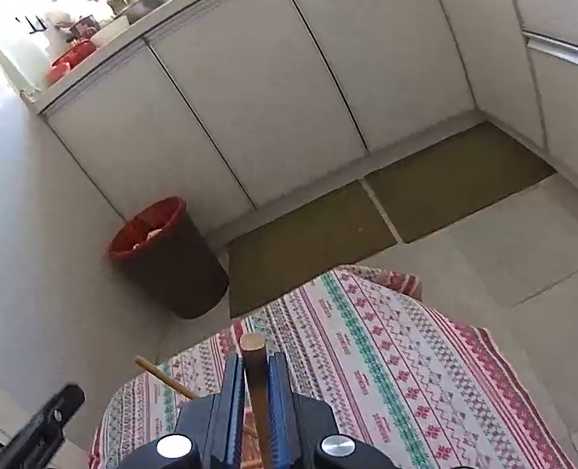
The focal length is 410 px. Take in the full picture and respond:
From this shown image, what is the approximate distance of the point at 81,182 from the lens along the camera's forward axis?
1.143 meters

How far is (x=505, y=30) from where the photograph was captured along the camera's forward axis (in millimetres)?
780

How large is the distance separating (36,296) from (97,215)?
17.47 inches

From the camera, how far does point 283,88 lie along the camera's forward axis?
113.1 cm

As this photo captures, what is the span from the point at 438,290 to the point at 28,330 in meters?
0.888

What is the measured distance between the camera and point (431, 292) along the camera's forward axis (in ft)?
2.869

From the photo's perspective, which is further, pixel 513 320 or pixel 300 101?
pixel 300 101

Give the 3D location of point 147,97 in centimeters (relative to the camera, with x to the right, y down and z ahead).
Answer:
(-40.1, -40.5, 108.9)

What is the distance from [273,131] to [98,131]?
533 millimetres

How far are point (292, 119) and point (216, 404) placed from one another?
1.161 m

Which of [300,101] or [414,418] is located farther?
[300,101]

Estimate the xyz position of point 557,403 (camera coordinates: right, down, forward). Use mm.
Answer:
(467, 274, 542)

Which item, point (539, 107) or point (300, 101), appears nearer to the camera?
point (539, 107)

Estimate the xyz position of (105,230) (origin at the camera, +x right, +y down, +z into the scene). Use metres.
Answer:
(-0.558, -0.019, 1.165)

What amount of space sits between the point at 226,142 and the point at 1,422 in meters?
0.966

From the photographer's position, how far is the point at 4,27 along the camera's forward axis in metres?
0.977

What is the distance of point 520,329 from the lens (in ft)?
2.262

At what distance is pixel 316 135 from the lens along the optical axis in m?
1.226

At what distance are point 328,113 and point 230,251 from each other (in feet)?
1.844

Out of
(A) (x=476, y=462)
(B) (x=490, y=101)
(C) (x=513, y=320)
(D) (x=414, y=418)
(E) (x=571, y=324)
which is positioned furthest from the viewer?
(B) (x=490, y=101)

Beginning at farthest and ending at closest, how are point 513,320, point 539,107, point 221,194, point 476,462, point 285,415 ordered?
point 221,194 → point 539,107 → point 513,320 → point 476,462 → point 285,415

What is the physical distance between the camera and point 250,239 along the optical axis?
1.379m

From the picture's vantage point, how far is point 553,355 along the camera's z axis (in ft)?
2.014
